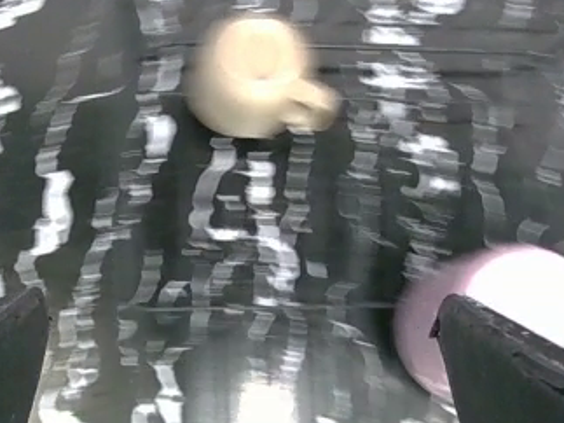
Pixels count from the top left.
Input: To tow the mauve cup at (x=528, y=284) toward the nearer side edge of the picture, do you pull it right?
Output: yes
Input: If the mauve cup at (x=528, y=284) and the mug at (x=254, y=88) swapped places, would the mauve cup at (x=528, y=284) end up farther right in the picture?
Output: no
